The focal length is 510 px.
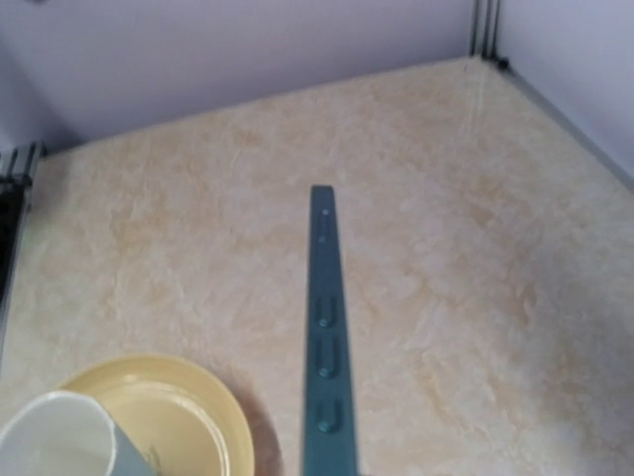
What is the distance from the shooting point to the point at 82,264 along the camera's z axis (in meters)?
0.525

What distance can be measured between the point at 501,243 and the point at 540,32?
0.378 metres

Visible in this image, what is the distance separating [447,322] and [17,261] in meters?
0.477

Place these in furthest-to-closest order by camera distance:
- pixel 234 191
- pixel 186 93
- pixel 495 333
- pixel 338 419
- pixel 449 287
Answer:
pixel 186 93 → pixel 234 191 → pixel 449 287 → pixel 495 333 → pixel 338 419

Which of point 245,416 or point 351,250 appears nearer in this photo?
point 245,416

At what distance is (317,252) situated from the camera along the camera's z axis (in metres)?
0.124

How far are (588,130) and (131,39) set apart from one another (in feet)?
2.106

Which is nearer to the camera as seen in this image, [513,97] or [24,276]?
[24,276]

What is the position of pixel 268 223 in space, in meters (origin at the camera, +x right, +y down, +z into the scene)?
(-0.046, -0.016, 0.542)

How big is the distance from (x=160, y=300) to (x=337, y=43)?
49.7 cm

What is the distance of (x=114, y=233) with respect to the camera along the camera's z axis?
55.5 cm

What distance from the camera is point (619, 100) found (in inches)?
21.83

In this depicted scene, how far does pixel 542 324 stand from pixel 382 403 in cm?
16.0

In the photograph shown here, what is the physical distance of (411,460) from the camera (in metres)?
0.351

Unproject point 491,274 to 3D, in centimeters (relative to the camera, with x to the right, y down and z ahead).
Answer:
(17.1, 3.4, 46.6)

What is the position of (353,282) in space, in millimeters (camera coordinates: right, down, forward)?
(39, 41, 475)

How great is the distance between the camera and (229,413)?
36.9 centimetres

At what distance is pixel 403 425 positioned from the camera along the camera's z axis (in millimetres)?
371

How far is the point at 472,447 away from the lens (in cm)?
35.2

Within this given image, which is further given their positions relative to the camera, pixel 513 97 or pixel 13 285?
pixel 513 97

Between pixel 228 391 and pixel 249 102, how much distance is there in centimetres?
47.9

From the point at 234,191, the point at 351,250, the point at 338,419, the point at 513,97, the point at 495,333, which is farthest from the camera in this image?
the point at 513,97

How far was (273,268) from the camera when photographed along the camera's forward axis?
0.497 metres
